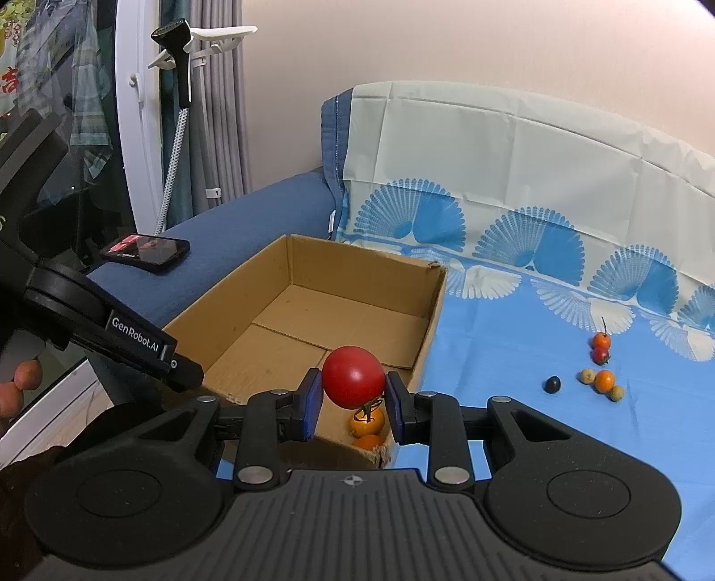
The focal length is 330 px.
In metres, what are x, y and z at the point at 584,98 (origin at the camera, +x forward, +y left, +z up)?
(0.575, -0.578, 0.507)

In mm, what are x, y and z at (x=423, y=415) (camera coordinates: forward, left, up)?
(97, -21, -35)

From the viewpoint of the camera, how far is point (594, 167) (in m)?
0.550

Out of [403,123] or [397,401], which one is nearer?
[397,401]

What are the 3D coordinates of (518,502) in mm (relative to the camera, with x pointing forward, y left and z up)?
(46, -29, -35)

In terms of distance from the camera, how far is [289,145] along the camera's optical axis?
1019 millimetres

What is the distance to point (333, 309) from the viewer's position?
556mm

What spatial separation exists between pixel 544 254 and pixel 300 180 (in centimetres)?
60.4

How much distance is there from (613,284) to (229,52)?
129.9cm

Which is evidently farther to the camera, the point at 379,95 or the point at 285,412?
the point at 379,95

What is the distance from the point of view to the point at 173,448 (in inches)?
2.38

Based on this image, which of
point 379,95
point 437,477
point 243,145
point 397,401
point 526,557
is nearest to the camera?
point 526,557

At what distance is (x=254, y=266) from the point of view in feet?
1.616

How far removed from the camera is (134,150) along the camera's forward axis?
0.894 meters

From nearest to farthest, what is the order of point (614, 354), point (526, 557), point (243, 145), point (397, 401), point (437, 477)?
1. point (526, 557)
2. point (437, 477)
3. point (397, 401)
4. point (614, 354)
5. point (243, 145)

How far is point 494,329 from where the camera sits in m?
0.555

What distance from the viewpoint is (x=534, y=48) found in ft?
1.878

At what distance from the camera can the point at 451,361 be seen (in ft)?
1.635

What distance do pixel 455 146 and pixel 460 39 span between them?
13.41 inches

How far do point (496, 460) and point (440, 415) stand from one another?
0.020 meters

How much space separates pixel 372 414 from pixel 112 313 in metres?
0.287

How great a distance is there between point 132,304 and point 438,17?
3.100 feet

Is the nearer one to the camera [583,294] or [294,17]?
[583,294]
